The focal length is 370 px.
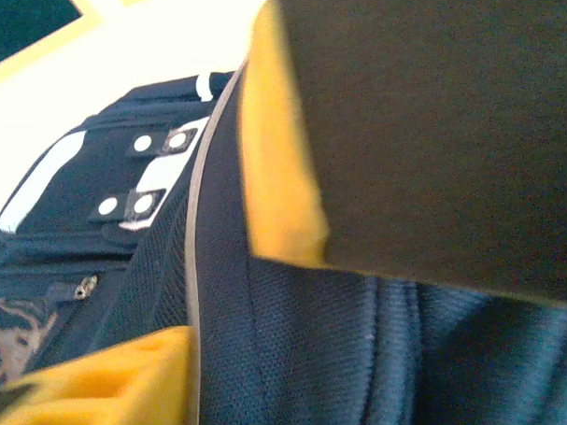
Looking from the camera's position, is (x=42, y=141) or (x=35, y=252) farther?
(x=42, y=141)

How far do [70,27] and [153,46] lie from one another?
0.070 meters

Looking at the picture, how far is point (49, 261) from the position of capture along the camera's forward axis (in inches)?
10.09

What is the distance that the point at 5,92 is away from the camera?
31.6 cm

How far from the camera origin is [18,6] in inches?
11.16

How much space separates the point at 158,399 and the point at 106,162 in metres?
0.237

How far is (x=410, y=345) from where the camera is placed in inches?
2.61

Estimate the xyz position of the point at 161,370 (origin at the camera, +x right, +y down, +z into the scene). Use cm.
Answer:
(-2.5, 3.2, 7.4)

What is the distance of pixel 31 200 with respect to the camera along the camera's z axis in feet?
0.928

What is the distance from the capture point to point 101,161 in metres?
0.274

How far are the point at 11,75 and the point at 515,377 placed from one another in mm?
394

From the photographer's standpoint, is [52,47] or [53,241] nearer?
[53,241]

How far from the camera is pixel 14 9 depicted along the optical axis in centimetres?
28.4

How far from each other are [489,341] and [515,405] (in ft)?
0.033

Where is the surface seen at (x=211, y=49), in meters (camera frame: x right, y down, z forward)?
(-0.074, -0.168, 0.379)

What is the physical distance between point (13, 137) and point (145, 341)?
355 mm

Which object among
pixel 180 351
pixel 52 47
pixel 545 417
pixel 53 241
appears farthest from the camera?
pixel 52 47

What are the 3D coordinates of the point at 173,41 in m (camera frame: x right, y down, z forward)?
(-0.107, -0.166, 0.357)

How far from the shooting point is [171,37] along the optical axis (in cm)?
35.3

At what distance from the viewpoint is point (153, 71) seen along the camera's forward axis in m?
0.368

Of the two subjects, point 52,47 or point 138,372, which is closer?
point 138,372

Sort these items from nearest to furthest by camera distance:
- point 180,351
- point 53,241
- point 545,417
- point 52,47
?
1. point 545,417
2. point 180,351
3. point 53,241
4. point 52,47
